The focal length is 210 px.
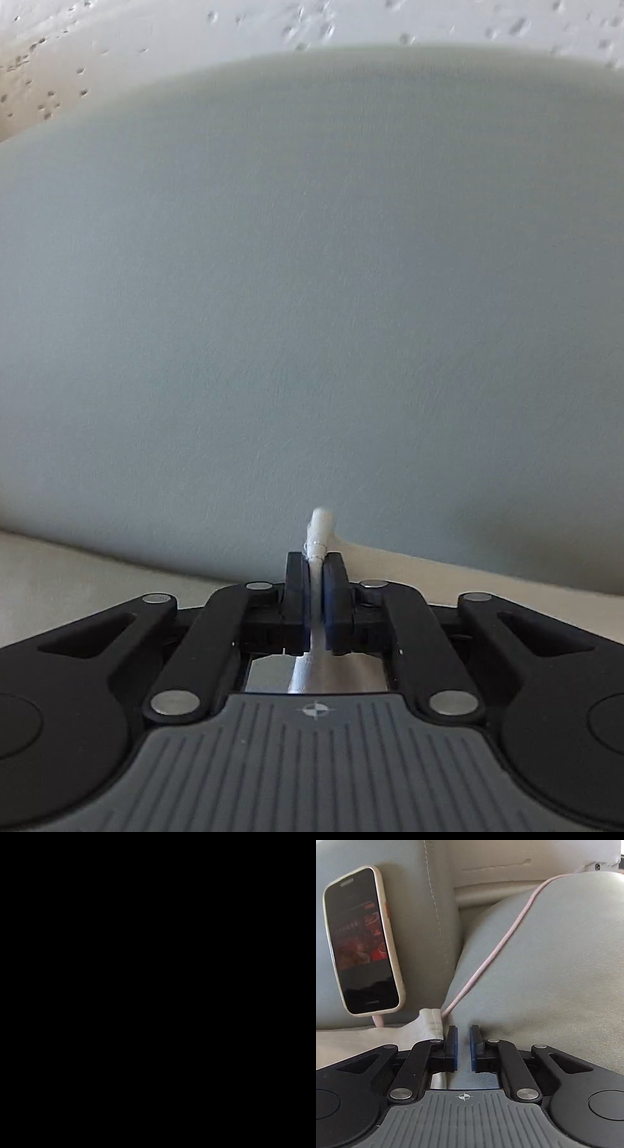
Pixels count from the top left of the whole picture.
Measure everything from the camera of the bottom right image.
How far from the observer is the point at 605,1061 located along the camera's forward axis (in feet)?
0.32

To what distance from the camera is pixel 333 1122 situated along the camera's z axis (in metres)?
0.04

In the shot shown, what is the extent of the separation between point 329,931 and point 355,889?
58mm

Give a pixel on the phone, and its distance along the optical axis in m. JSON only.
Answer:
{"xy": [363, 940], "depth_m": 0.201}

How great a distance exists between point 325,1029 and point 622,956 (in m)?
0.36

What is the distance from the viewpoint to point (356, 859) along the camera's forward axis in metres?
0.18

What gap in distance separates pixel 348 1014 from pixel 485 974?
0.601 feet

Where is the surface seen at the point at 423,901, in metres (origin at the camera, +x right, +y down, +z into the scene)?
(-0.050, -0.100, 0.212)

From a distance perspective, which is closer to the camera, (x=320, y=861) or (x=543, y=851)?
(x=320, y=861)

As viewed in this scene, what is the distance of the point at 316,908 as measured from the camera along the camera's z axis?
19.6 cm

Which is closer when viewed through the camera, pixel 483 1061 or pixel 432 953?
pixel 483 1061

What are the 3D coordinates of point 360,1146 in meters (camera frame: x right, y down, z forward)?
(-0.026, 0.036, 0.036)

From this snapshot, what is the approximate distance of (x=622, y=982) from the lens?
0.12 meters

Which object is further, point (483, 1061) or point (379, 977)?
point (379, 977)

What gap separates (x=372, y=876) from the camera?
0.609ft

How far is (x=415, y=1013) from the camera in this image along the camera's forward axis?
0.768ft

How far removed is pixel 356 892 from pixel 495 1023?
19.5 cm

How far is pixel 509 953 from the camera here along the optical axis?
185mm
